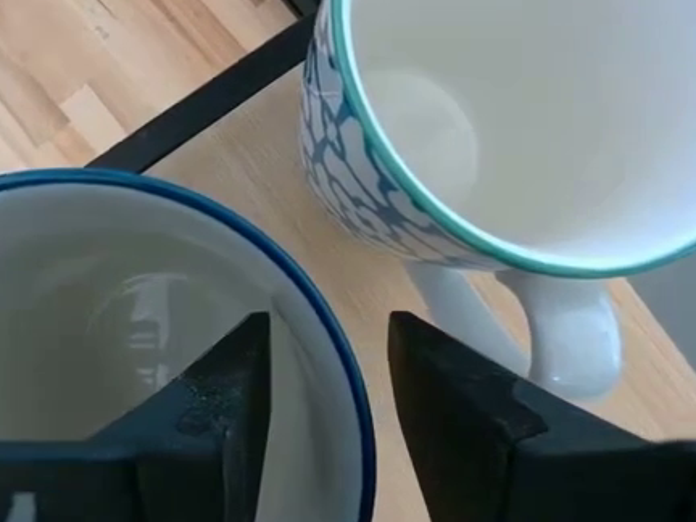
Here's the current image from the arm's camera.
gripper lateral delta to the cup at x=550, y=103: 6.1 cm to the right.
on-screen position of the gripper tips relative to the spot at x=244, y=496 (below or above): Above.
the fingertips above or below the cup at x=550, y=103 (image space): Below.
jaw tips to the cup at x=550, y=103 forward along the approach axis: 4.8 cm.
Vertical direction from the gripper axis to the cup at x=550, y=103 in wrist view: Up.
